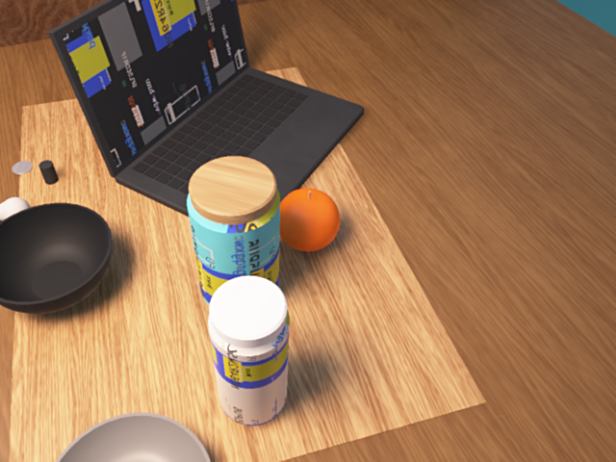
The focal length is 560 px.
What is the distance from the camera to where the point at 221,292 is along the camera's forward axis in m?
0.424

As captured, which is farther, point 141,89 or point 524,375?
point 141,89

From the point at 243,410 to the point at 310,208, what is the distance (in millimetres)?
225

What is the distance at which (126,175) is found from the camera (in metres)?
0.705

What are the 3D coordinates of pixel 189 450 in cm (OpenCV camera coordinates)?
(-10.0, 18.5, 46.9)

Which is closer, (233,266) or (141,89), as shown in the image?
(233,266)

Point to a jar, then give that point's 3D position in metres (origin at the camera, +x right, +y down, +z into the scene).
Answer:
[234,222], at (-0.063, -0.007, 0.481)

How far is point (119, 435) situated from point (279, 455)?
13.9cm

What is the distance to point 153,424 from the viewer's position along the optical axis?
1.573ft

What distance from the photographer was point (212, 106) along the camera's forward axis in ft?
2.662

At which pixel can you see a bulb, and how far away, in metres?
(4, 209), 0.633 metres

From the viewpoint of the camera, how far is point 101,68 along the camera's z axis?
2.107 ft

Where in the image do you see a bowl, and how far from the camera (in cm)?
(43,258), 61.6 cm

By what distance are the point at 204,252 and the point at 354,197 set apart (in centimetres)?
25.6

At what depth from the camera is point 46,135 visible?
77.1 cm

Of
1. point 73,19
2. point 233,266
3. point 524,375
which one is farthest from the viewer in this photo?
point 73,19

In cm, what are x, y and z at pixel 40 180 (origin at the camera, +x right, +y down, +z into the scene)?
(-34.3, -6.5, 70.9)

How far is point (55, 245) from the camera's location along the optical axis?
2.040ft

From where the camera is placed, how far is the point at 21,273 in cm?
59.8

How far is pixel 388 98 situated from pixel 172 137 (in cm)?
33.3

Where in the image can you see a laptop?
(190, 97)
